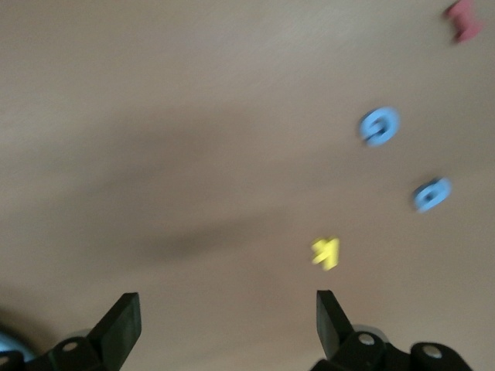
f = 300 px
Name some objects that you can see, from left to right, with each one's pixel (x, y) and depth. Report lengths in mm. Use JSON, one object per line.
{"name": "blue round object", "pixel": [377, 127], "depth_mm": 278}
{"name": "blue round object", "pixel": [430, 195], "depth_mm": 307}

